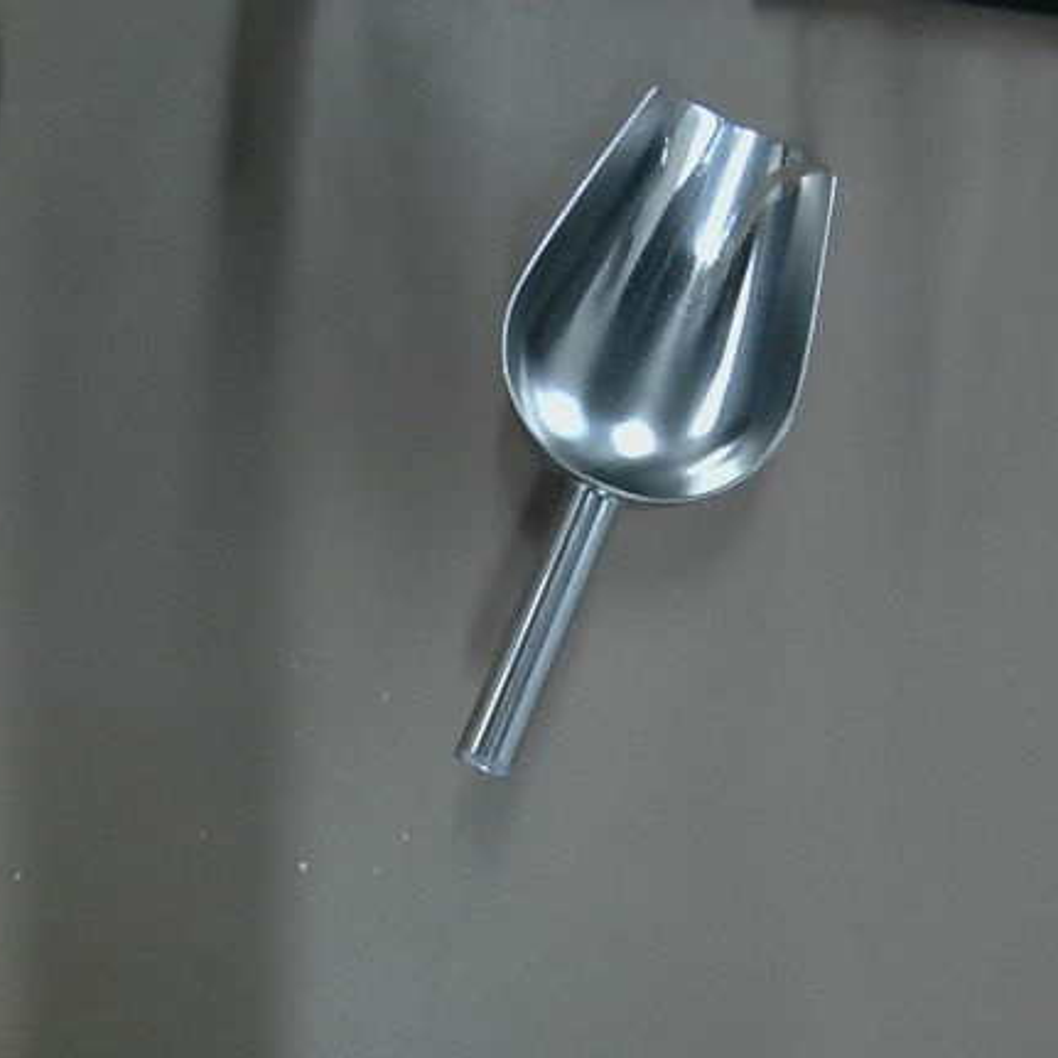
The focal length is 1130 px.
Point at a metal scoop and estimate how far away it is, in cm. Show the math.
Location: (671, 342)
Opposite edges: (460, 741), (763, 135)
Size in pixels = √((763 − 460)² + (741 − 135)²) = 678 px
Physical size ≈ 22.4 cm
Distance = focal length × physical size / size in pixels = 1130 × 22.4 / 678 = 37.3 cm
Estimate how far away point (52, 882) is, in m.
0.390
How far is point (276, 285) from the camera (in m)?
0.389
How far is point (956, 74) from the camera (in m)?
0.400
